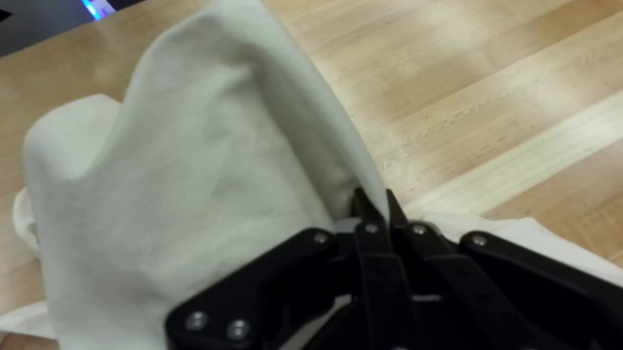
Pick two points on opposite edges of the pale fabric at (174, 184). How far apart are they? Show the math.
Physical size ≈ 16.4 cm
Edge pixels: (42, 263), (330, 91)
Apparent size = √((330 − 42)² + (263 − 91)²) = 335 px
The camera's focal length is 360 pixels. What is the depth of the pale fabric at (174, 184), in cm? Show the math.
Distance = focal length × physical size ÷ apparent size = 360 × 16.4 ÷ 335 = 17.6 cm
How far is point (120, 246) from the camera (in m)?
0.17
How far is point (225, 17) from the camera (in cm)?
17.1
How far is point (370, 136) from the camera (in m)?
0.24
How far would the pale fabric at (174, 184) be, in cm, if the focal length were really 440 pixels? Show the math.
Distance = focal length × physical size ÷ apparent size = 440 × 16.4 ÷ 335 = 21.5 cm
